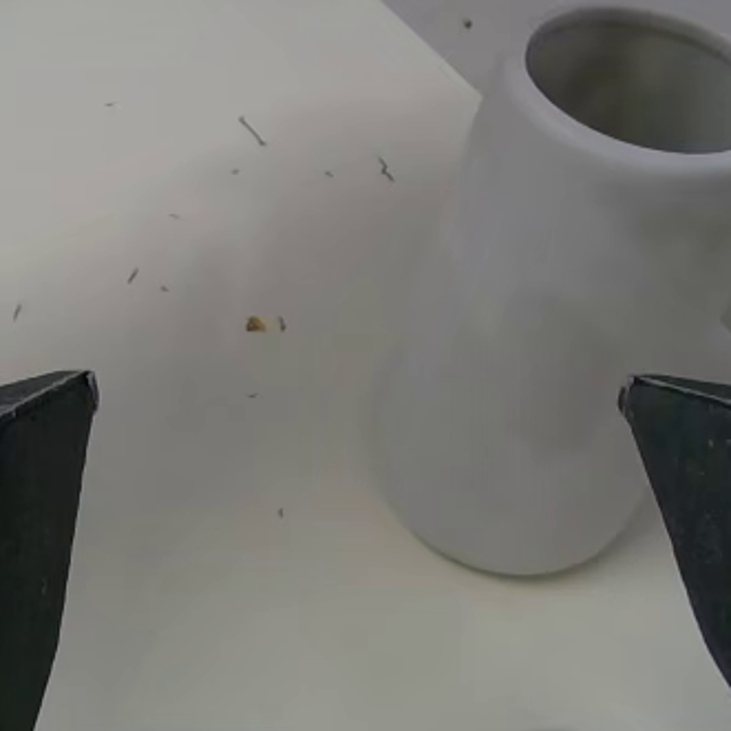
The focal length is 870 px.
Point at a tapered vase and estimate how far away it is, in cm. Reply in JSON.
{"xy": [584, 292], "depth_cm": 18.4}
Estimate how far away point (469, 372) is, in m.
0.213
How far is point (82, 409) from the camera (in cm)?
10.1
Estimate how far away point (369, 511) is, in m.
0.268
